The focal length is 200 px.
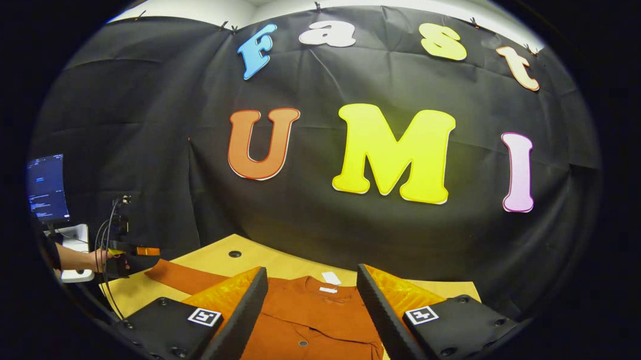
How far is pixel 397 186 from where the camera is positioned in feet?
1.932

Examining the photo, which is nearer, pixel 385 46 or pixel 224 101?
pixel 385 46

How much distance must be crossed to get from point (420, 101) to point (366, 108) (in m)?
0.203

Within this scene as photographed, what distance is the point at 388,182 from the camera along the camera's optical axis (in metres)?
0.598

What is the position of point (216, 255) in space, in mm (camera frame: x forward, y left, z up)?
(633, 412, -343)

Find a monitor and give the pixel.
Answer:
[47, 186]

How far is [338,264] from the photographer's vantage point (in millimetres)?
678

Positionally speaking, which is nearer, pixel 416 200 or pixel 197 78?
pixel 416 200

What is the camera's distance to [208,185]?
0.832 meters

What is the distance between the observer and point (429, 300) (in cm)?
7.7

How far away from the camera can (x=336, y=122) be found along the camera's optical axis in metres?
0.644

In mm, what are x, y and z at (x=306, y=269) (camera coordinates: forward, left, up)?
(650, 51, -381)

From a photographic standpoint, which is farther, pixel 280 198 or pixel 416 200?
pixel 280 198

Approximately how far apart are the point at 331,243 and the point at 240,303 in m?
0.625

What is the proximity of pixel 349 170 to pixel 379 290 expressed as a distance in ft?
1.809

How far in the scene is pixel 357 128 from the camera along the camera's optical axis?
2.040ft

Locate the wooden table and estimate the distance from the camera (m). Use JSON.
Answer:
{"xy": [209, 251], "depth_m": 0.650}

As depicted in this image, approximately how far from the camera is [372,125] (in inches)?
23.84

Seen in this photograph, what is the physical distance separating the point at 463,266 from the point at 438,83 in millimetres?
777

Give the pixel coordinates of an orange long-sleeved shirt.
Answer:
(311,335)
